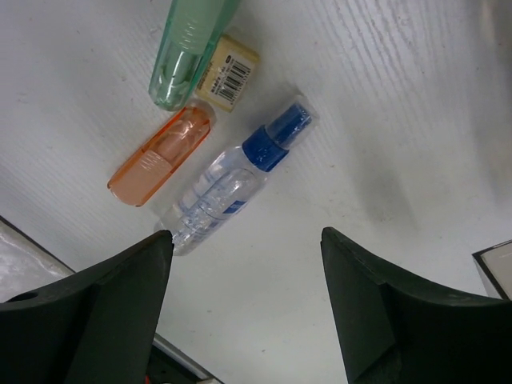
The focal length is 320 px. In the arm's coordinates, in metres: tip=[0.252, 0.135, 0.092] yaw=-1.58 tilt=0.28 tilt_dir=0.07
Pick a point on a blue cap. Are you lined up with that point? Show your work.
Blue cap: at (267, 146)
Spot straight below the gripper: (249, 187)
Gap right in the picture: about 0.010 m
Gap up in the picture: about 0.025 m
Picture right, in the arm's axes = (cos(yaw), sin(yaw)) = (cos(-1.58), sin(-1.58)) = (-0.009, -1.000)
Picture up, in the arm's axes = (-sin(yaw), cos(yaw)) = (1.000, -0.009)
Move = gap right * picture right + gap up * picture up = 0.010 * (-0.009, -1.000) + 0.025 * (1.000, -0.009) = (0.025, -0.010) m
Goal = tip + move = (0.252, 0.135) + (0.025, -0.010) = (0.277, 0.125) m
Length of the move = sqrt(0.025^2 + (-0.010)^2) = 0.027 m
Lined up (within 0.02 m)? 0.027 >= 0.02, so no
